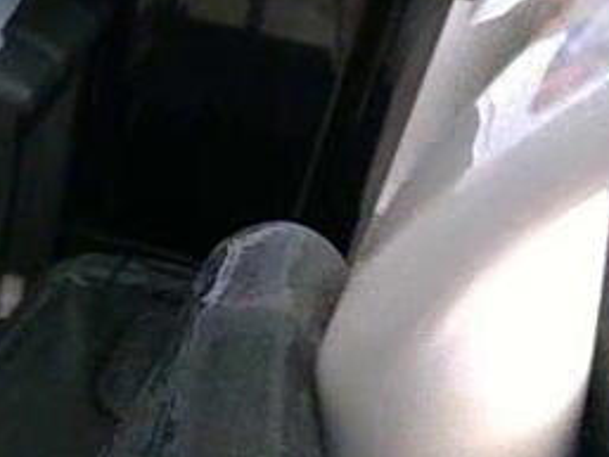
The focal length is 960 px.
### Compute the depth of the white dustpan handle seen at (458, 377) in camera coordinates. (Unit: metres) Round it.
0.06 metres.

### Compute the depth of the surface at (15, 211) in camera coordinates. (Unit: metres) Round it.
It's about 0.88 metres away.

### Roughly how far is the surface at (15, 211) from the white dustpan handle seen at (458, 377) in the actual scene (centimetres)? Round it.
Estimated: 87 centimetres.

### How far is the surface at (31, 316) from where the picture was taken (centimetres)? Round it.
The camera is 89 centimetres from the surface at (31, 316).

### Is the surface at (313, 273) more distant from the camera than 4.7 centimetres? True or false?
true

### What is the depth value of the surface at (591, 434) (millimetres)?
That's 68 millimetres.

